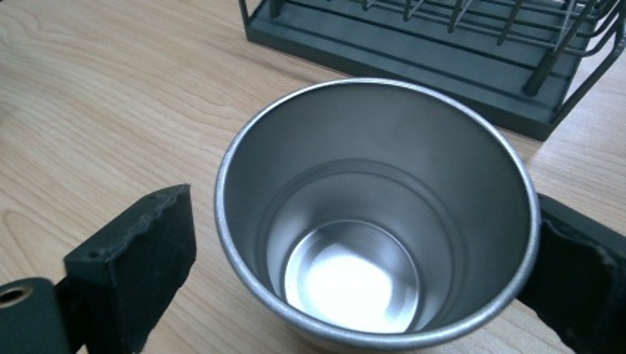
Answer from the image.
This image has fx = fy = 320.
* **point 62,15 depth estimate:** 309 mm.
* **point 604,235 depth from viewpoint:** 62 mm.
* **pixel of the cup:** 369,221
